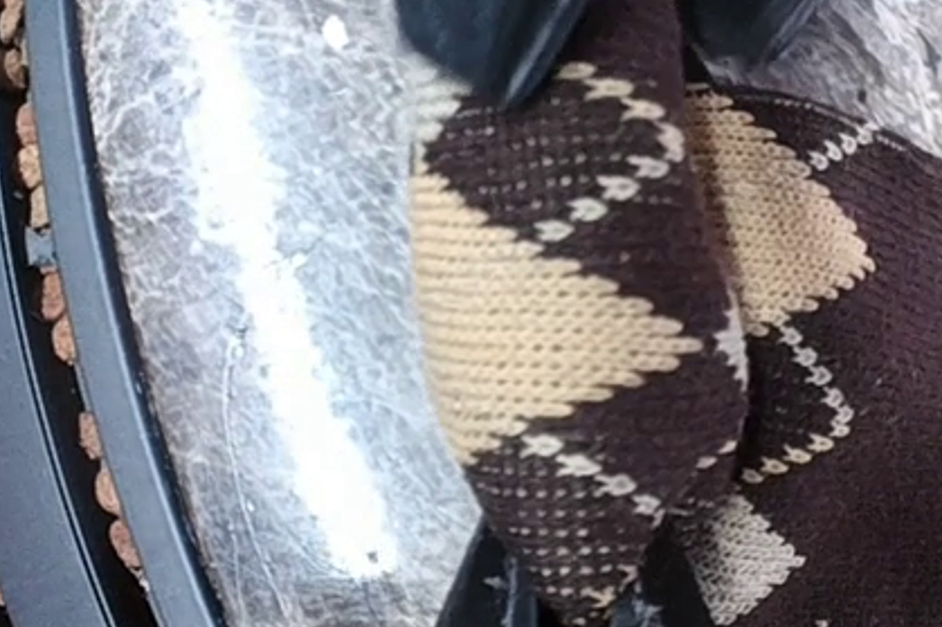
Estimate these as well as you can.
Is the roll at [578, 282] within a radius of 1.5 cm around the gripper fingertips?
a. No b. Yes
a.
